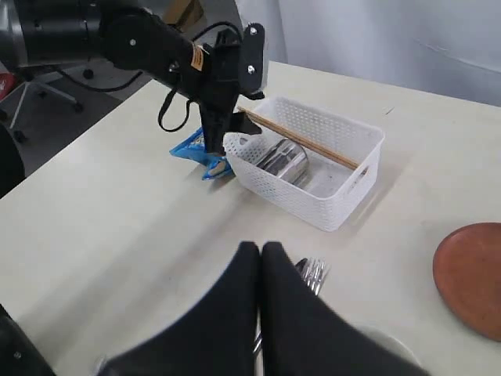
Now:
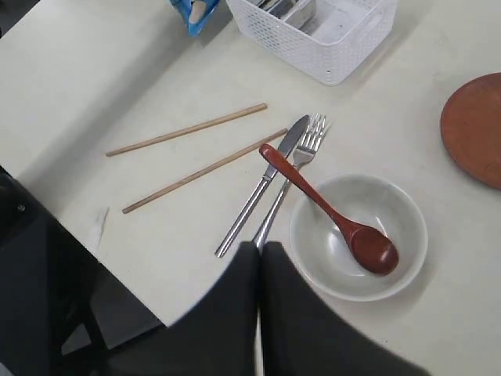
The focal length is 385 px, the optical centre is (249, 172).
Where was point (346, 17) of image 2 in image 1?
[337, 169]
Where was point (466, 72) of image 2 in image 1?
[451, 221]
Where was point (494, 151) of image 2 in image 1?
[488, 300]
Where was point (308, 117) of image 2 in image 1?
[306, 260]
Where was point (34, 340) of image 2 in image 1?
out of view
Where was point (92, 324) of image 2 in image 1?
out of view
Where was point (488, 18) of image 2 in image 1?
[464, 172]
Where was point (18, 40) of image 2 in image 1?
[40, 182]
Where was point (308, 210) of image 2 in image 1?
hidden
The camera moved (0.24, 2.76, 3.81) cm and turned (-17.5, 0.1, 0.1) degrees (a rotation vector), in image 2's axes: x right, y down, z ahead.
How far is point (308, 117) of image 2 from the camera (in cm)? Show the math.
Match in image 1: (306, 260)
Lens distortion: small
With the camera's turn undone = (306, 260) rotated by (17.5, -0.1, -0.1) degrees = (304, 141)
Parallax in y = 141 - 117 = 24 px
Pixels from centre = 141 - 172 = -31 px
Depth = (focal length * move down - pixels from centre * move ahead) / parallax = (385 * 2.76 - (-31) * 3.81) / 24 = (1062.6 - (-118.11)) / 24 = 1180.71 / 24 = 49.2 cm
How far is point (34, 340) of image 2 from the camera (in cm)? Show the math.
Match in image 1: out of view, so can't triangulate
Depth by eye ≈ 51.0 cm
